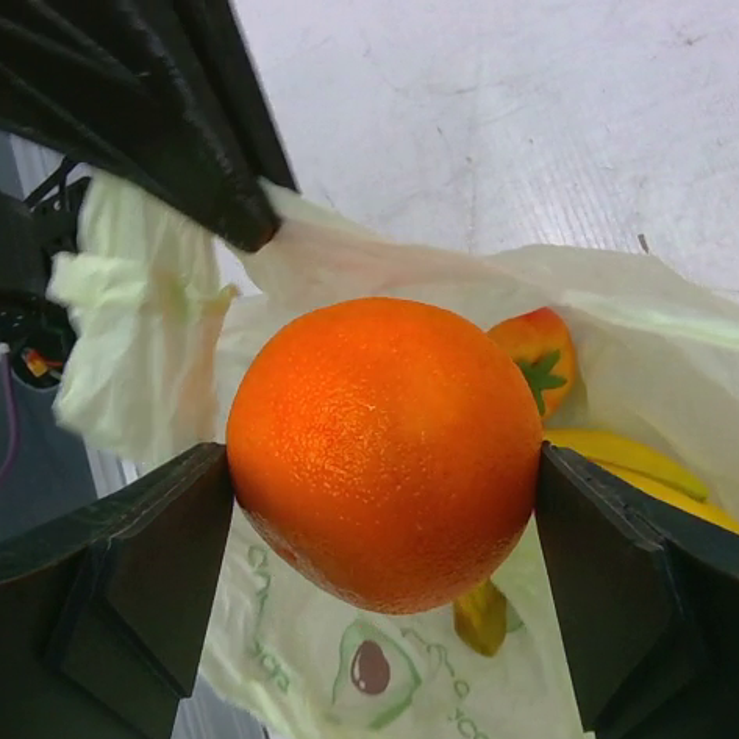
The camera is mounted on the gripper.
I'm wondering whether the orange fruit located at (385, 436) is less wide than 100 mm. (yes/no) Yes
